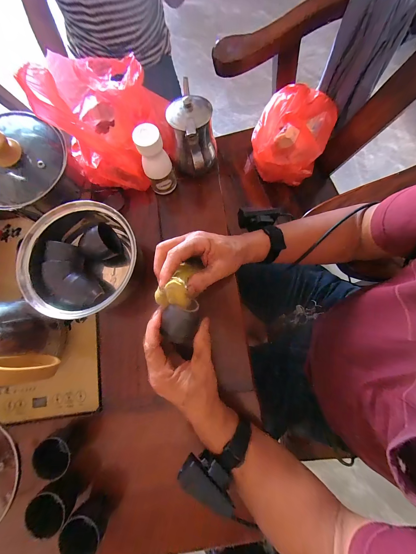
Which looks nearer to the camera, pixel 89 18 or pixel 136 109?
pixel 136 109

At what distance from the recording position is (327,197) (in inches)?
27.83

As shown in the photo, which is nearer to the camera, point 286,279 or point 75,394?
point 75,394

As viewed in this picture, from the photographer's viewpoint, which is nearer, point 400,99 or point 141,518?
point 141,518

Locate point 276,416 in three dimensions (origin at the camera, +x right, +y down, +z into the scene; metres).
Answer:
(0.158, 0.322, 0.469)

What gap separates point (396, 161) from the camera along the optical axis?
1.036 metres

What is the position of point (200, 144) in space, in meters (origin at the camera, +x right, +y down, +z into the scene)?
(-0.013, -0.218, 0.333)

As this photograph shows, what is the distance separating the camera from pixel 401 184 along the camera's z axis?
39.8 centimetres

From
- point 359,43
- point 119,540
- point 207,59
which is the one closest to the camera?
point 119,540

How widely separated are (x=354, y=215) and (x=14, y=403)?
0.638 metres

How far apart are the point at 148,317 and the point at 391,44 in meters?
0.816

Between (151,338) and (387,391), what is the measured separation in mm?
310

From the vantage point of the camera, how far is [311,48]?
102.5 cm

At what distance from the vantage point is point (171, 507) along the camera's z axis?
12.39 inches

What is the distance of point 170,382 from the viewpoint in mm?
246

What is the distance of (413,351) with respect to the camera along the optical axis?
0.238 metres

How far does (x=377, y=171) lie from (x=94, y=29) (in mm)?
1324

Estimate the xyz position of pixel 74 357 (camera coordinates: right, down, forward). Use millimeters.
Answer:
(-251, 151, 382)

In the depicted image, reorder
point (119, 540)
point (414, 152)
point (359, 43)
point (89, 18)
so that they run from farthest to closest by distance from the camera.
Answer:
1. point (414, 152)
2. point (89, 18)
3. point (359, 43)
4. point (119, 540)

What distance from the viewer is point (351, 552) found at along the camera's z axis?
0.221 m

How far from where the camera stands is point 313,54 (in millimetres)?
1058

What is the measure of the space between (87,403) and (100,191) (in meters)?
0.367

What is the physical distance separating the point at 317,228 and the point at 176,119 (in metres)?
0.286
